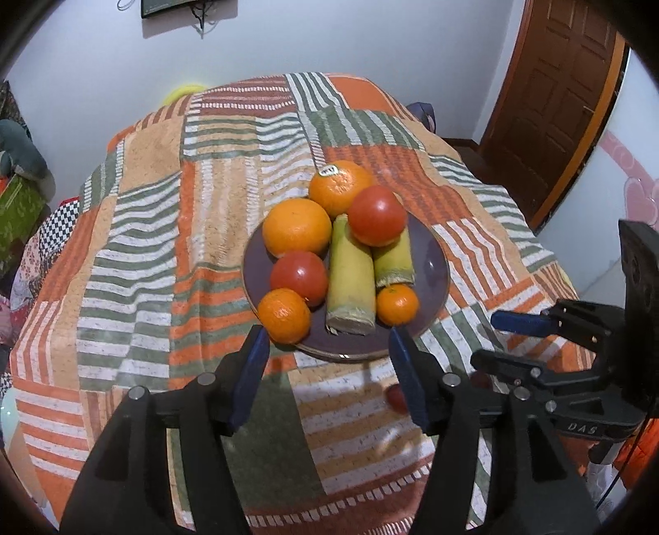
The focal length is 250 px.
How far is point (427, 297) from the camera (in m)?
0.210
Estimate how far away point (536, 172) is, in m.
1.303
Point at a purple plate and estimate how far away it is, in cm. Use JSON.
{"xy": [431, 266], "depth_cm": 23.1}
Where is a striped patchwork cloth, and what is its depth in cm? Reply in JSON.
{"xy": [143, 299], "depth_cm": 19.7}
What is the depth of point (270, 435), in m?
0.145
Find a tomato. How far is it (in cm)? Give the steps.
Pixel: (376, 216)
Edge pixels: (358, 193), (393, 241)
Span in the image = √((393 − 358)² + (241 − 193)²) = 59 px
Actual span ≈ 4.7 cm
Depth = focal length × actual span / span in the image = 250 × 4.7 / 59 = 19.9 cm
